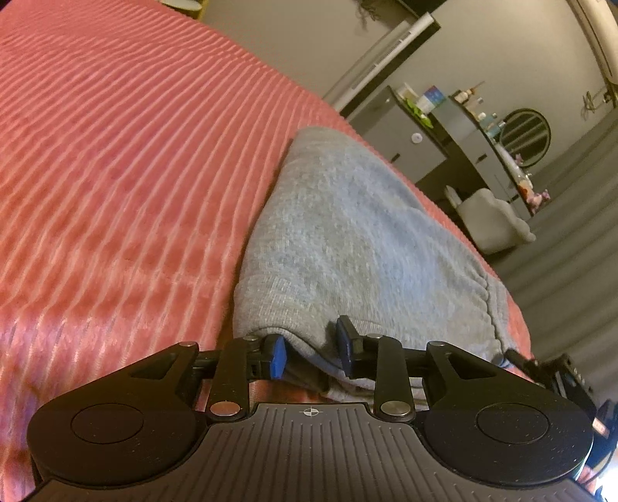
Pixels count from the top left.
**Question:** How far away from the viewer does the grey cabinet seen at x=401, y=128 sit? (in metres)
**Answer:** 1.25

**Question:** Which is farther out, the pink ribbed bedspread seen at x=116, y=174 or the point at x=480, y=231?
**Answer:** point at x=480, y=231

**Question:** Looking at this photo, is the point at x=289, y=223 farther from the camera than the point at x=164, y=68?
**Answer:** Nope.

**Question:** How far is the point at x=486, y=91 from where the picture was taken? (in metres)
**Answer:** 1.29

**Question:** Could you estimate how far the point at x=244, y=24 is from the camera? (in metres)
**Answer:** 1.26

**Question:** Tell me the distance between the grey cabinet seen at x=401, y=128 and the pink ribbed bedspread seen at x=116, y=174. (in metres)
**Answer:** 1.34

